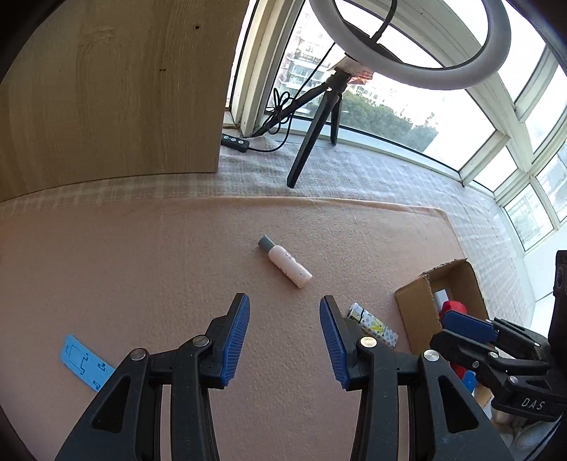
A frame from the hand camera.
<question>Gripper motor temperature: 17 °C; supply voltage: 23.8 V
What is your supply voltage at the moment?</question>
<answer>My supply voltage is 23.8 V.</answer>
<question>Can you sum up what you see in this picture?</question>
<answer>Black grippers with blue tips reach over a pinkish-beige surface holding a few small items, with a box to the right and bright windows behind.</answer>
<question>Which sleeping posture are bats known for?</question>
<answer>Hanging upside down</answer>
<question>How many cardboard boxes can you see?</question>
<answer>There is one cardboard box.</answer>
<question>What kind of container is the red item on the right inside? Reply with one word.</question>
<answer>Box</answer>
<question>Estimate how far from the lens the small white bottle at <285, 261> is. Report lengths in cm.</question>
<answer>Approx. 23.9 centimetres.</answer>
